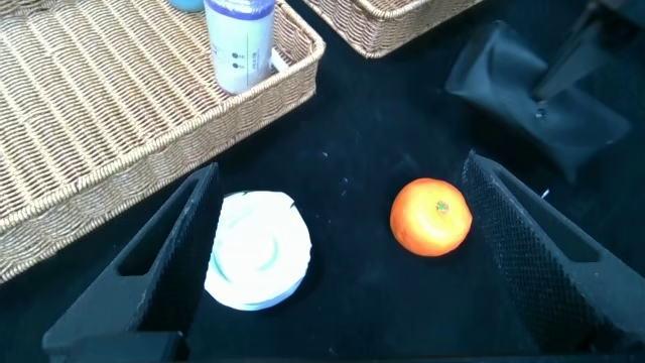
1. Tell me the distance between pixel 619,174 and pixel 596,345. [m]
Around 0.473 m, point to point.
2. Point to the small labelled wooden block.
The camera can't see the small labelled wooden block from here.
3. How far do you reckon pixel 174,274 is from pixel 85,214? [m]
Just about 0.253 m.
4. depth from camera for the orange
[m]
Somewhere near 0.295 m.
